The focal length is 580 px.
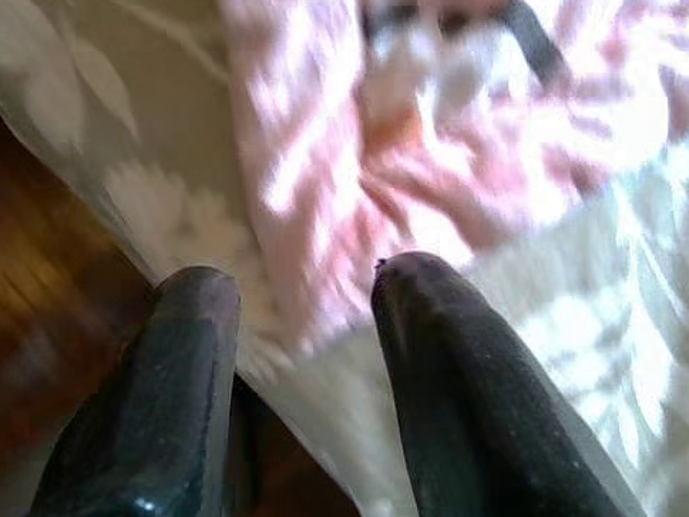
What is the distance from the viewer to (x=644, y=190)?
205mm

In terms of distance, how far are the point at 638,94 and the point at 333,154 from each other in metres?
0.098

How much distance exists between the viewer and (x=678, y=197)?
209 millimetres

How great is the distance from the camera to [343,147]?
17.7 centimetres

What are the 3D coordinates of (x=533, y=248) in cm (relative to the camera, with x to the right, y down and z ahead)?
(6.3, -0.3, 20.0)

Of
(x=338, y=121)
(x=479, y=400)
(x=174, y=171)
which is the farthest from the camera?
(x=174, y=171)

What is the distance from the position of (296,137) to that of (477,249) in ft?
0.228

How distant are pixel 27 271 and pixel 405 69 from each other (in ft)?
1.957

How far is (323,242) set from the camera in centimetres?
18.3

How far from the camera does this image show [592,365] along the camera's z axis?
0.705 feet

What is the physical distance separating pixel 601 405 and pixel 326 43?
0.530ft

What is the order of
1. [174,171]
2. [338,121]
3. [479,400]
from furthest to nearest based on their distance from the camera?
1. [174,171]
2. [338,121]
3. [479,400]

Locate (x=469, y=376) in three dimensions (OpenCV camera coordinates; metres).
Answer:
(0.014, 0.013, 0.066)

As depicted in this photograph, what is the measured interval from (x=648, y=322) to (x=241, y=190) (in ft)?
0.506

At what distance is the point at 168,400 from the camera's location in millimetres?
60

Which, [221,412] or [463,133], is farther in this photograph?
[463,133]

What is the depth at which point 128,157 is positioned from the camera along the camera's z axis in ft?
0.694

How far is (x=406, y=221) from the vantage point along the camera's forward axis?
183mm

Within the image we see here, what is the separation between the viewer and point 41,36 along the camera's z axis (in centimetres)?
20.1

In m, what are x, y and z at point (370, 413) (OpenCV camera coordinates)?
(0.009, 0.061, 0.226)

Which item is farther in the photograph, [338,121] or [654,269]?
[654,269]

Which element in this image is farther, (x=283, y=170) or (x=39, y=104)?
(x=39, y=104)

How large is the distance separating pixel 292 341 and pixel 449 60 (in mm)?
115
